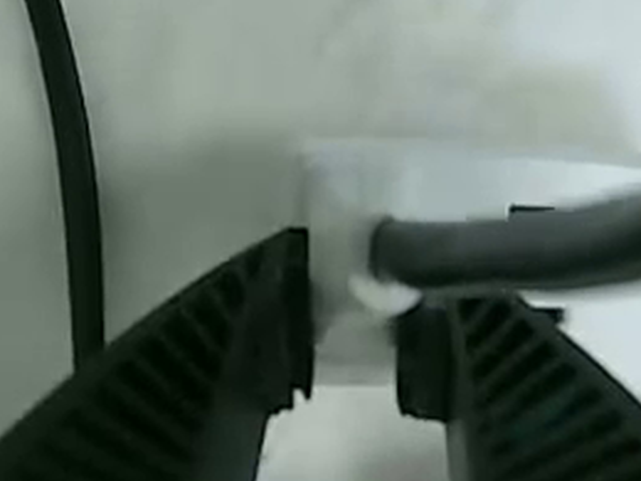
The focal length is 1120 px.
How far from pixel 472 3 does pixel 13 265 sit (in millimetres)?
68

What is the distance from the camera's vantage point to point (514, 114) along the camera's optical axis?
0.477ft

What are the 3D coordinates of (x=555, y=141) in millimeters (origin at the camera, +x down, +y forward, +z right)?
(-13, 145, 31)

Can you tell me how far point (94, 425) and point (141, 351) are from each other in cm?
1.2

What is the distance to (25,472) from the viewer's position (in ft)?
0.316

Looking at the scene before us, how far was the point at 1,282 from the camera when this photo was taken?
145 mm

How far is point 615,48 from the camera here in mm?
145

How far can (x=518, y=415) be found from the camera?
104 mm

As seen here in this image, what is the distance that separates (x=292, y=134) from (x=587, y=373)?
0.176 feet

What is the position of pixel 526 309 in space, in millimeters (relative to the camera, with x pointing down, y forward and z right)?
(7, 120, 22)

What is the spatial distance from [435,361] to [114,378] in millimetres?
34

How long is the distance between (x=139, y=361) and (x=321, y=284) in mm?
28

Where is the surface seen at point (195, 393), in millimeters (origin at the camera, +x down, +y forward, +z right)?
(14, 108, -12)

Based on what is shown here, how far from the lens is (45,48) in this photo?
0.144m

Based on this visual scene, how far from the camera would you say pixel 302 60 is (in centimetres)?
14.6

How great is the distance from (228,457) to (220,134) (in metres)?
0.051

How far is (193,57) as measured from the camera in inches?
5.68

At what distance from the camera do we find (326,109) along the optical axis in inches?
5.74
